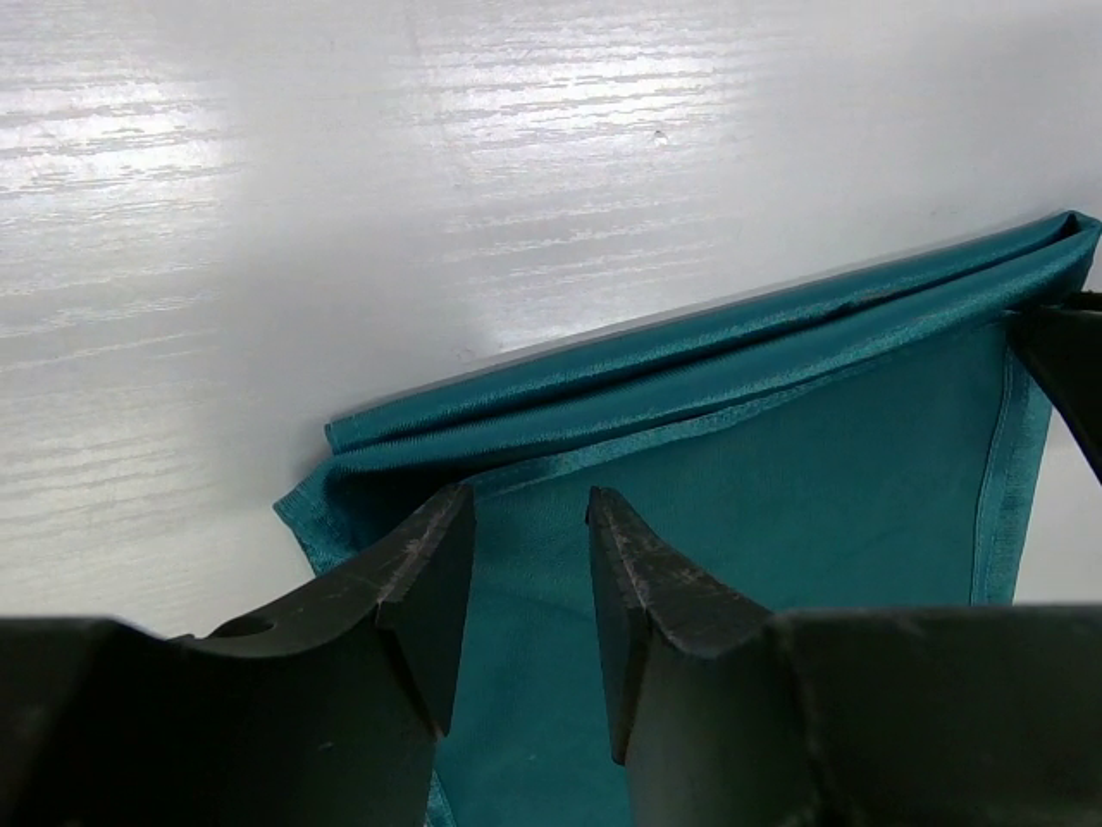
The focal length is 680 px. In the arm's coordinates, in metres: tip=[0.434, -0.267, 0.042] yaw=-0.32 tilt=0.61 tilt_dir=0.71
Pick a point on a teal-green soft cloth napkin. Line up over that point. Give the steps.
Teal-green soft cloth napkin: pixel (832, 440)
Where the gripper would land: (508, 466)
Gap right in the picture ≈ 0.104 m
Gap up in the picture ≈ -0.012 m, after correcting for the viewing angle (in raw pixels, the point is above the landing spot)
Picture right, in the arm's axes = (cos(yaw), sin(yaw)) = (cos(-0.32), sin(-0.32)) = (0.949, -0.315)
Picture up, in the arm's axes = (-sin(yaw), cos(yaw)) = (0.315, 0.949)
Move = gap right * picture right + gap up * picture up = 0.104 * (0.949, -0.315) + (-0.012) * (0.315, 0.949) = (0.095, -0.044) m
New position = tip + move = (0.434, -0.267) + (0.095, -0.044) = (0.529, -0.311) m
Distance to move = sqrt(0.095^2 + (-0.044)^2) = 0.105 m
Lined up already (within 0.02 m)? 0.105 >= 0.02, so no
